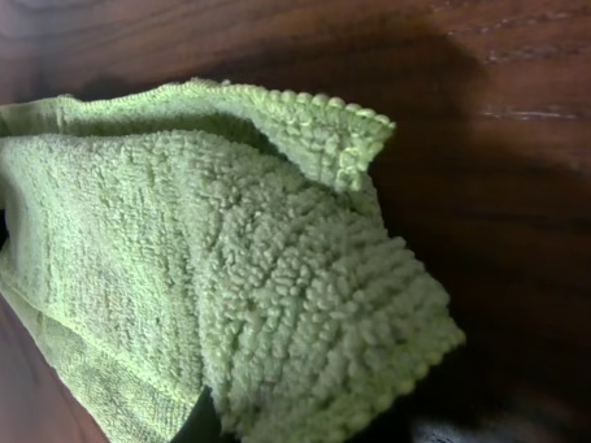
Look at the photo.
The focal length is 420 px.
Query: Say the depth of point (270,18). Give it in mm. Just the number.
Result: 95
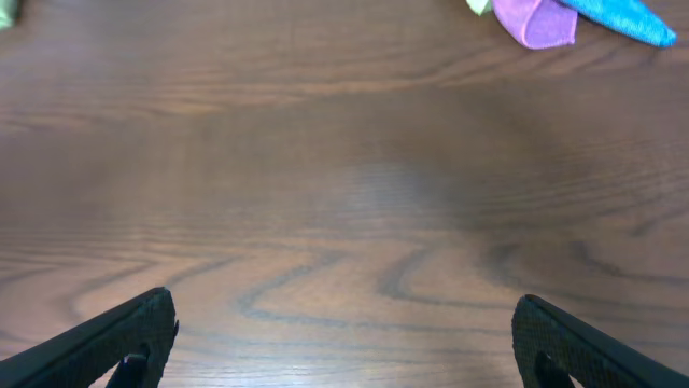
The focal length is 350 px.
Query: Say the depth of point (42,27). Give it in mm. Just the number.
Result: 519
